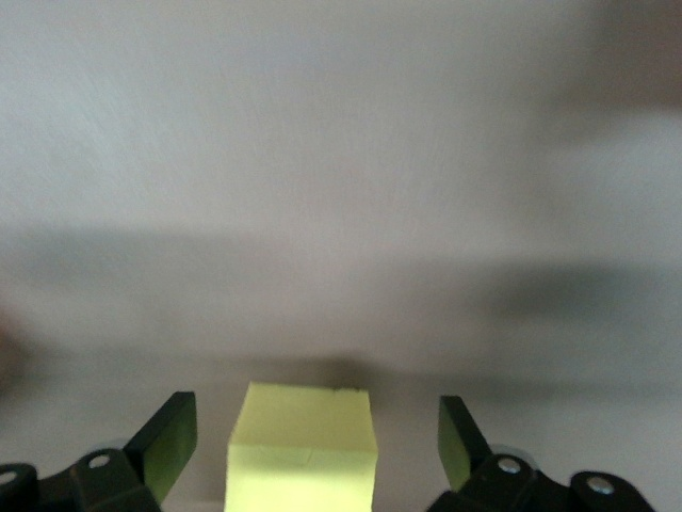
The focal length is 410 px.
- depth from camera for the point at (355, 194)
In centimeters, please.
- 21.3 cm
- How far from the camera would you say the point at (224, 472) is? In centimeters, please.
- 22.9 cm
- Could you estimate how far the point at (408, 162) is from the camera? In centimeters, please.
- 21.2 cm
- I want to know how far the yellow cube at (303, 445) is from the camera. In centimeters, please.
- 17.2 cm
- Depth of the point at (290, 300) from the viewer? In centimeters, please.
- 21.8 cm
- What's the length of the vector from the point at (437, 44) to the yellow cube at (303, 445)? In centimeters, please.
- 19.9 cm
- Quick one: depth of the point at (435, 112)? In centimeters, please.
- 21.0 cm
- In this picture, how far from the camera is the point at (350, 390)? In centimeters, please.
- 22.7 cm
